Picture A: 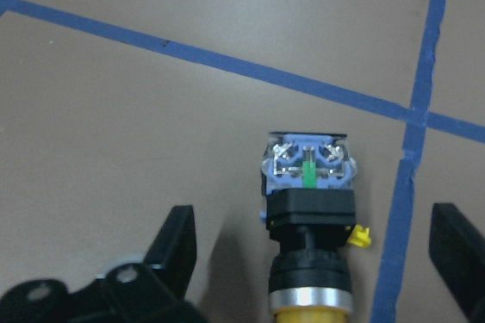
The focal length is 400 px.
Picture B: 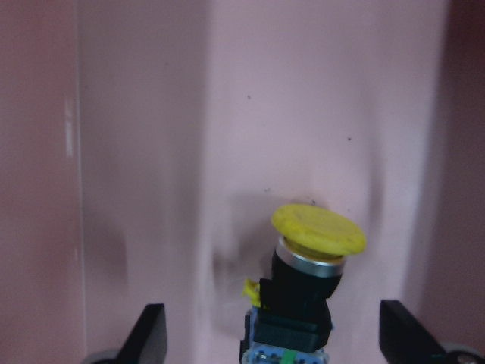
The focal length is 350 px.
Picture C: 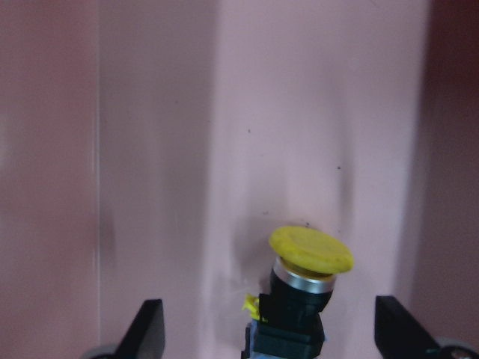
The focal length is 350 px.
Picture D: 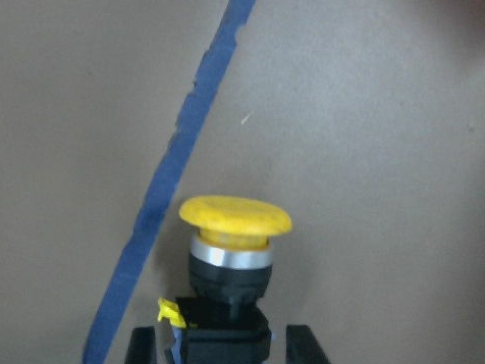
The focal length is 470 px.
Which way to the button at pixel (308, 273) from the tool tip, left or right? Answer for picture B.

Right.

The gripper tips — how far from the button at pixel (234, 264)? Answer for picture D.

That's about 32 mm.

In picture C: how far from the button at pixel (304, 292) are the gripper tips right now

21 mm, roughly.

